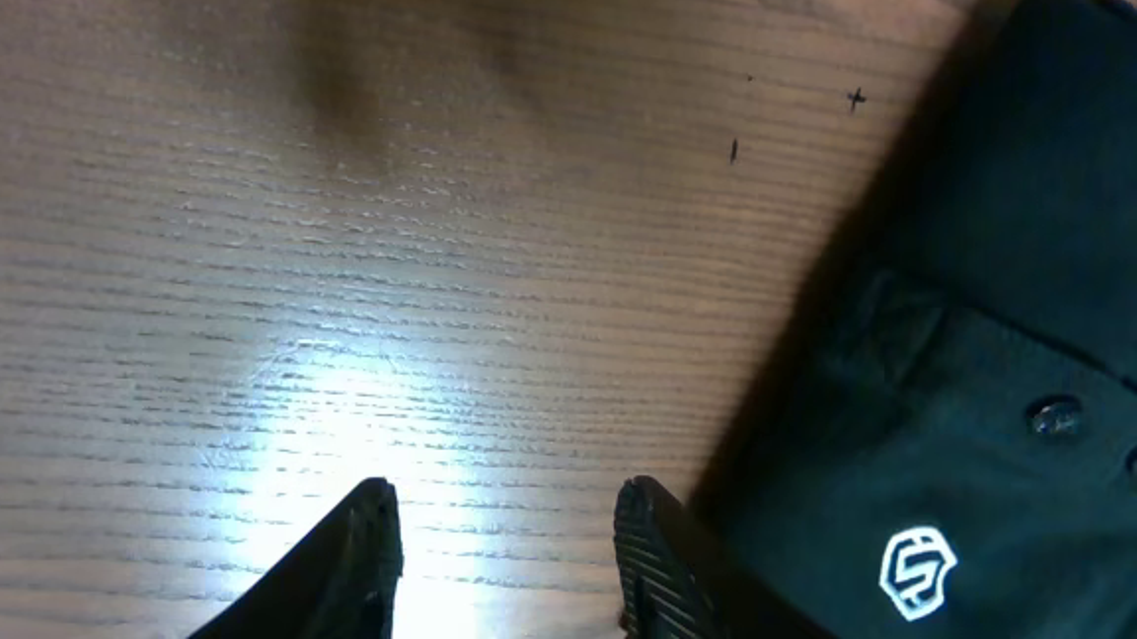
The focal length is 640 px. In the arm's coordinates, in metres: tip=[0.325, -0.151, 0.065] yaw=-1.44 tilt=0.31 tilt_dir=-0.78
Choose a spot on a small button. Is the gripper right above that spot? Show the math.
Small button: pixel (1057, 415)
Going straight down, the gripper lands at: (434, 340)
Error right in the picture ≈ 0.140 m
Error up in the picture ≈ -0.011 m
Picture right, in the arm's axes = (cos(yaw), sin(yaw)) = (cos(-1.44), sin(-1.44)) = (0.130, -0.991)
Picture up, in the arm's axes = (-sin(yaw), cos(yaw)) = (0.991, 0.130)
Move = error right × picture right + error up × picture up = 0.140 × (0.130, -0.991) + (-0.011) × (0.991, 0.130) = (0.007, -0.140) m
New position = tip + move = (0.325, -0.151) + (0.007, -0.140) = (0.332, -0.291) m
Distance to move = √(0.007² + (-0.140)²) = 0.140 m
Lined up (within 0.02 m)? 0.140 ≥ 0.02, so no
